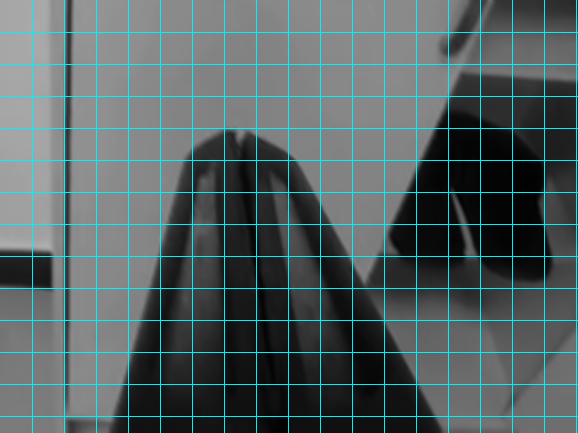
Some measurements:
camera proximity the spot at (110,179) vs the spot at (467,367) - the spot at (110,179)
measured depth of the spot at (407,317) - 926 mm
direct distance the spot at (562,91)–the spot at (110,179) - 510 mm
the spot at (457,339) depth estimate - 928 mm
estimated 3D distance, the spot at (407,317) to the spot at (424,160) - 226 mm
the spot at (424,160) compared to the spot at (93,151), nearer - the spot at (93,151)
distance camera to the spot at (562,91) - 818 mm
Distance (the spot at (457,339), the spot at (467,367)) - 35 mm
